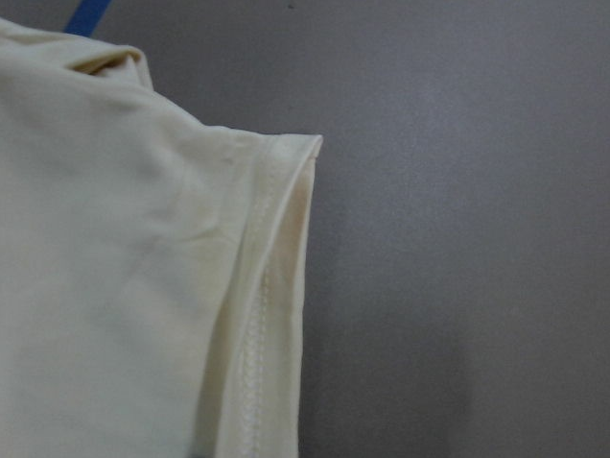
### i need the depth for the surface at (435, 140)
A rough figure will do.
20 centimetres

### Need depth of the surface at (293, 250) from the camera. A rough figure will do.
16 centimetres

### Please compute the straight-line distance between the surface at (325, 169) and the surface at (190, 155). A rough figure will do.
5 centimetres

### In this picture, how far from the camera is the surface at (190, 155)? A rough figure will do.
17 centimetres

### The surface at (106, 285) and the surface at (415, 164): which is further from the camera?
the surface at (415, 164)

### Is distance camera to the surface at (185, 408) smaller than 6 centimetres?
no

### At what distance from the camera does the surface at (325, 169) appear? A rough figure will do.
18 centimetres

### need distance the surface at (293, 250) to the surface at (415, 164)
A rough figure will do.
7 centimetres

